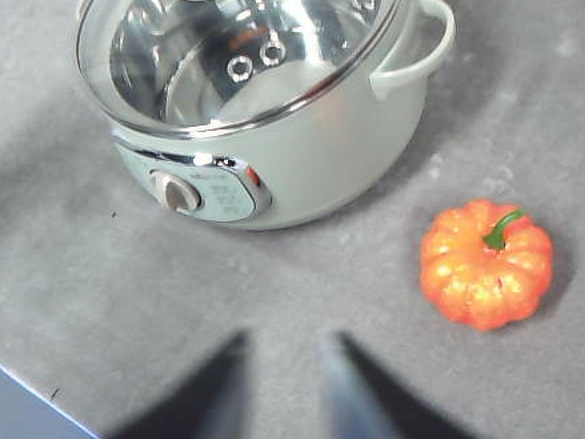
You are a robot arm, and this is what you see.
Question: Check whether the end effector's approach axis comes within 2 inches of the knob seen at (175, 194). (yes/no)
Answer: No.

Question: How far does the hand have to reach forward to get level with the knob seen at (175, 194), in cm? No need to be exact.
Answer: About 27 centimeters.

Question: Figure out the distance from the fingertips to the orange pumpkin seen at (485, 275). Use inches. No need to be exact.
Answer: About 10 inches.

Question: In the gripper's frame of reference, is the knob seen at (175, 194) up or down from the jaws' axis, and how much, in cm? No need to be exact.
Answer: 6 centimeters down.

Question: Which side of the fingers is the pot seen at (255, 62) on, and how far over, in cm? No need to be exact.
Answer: 3 centimeters to the left.

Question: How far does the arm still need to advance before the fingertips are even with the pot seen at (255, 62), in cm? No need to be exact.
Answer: About 44 centimeters.

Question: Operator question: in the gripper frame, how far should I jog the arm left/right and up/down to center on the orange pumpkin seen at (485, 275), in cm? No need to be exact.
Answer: 12 centimeters to the right; 9 centimeters down.

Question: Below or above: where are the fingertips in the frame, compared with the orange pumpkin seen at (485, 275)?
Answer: Below.

